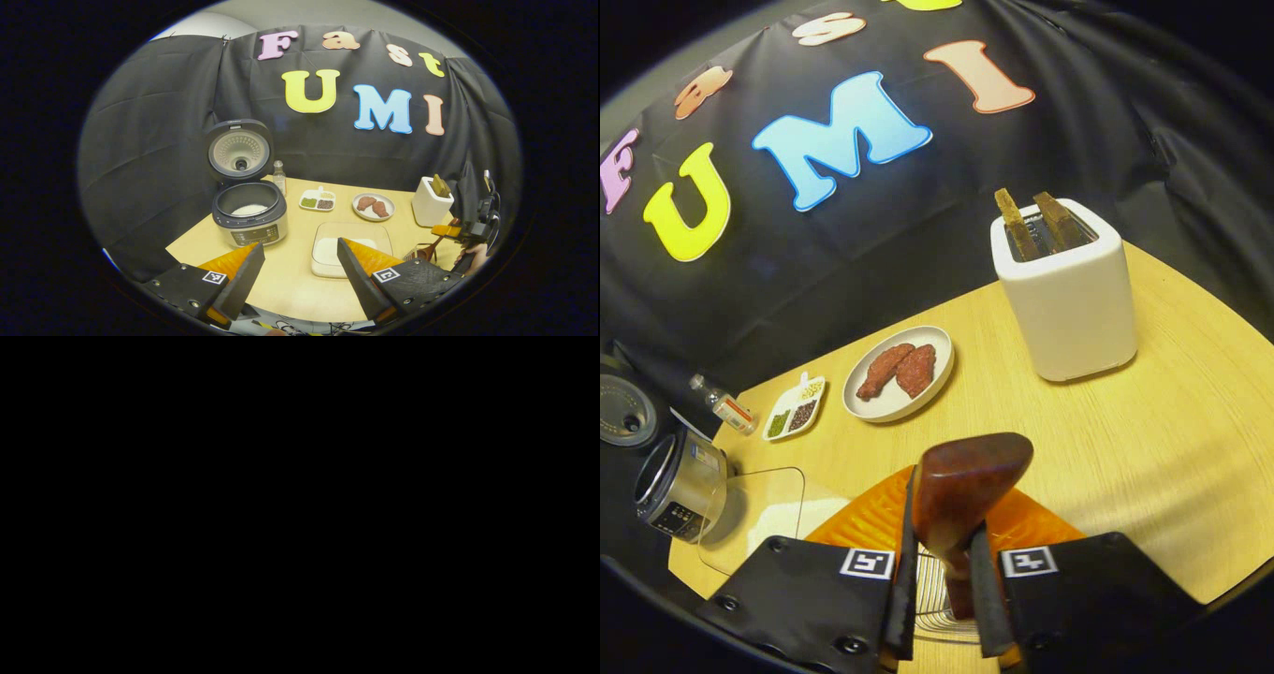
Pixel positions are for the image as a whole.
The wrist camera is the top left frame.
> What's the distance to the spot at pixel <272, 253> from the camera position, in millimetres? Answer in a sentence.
The distance from the camera to the spot at pixel <272, 253> is 402 mm.
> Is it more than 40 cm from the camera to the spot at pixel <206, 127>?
yep
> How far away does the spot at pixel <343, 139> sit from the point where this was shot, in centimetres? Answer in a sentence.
Seen from the camera, the spot at pixel <343, 139> lies at a depth of 84.4 cm.
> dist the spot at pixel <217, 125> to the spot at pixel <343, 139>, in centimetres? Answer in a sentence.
A straight line from the spot at pixel <217, 125> to the spot at pixel <343, 139> would be 69.2 cm long.
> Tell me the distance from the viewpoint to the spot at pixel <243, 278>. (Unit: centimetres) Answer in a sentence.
From the lens, the spot at pixel <243, 278> is about 7.8 cm away.
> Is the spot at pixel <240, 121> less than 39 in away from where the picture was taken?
yep
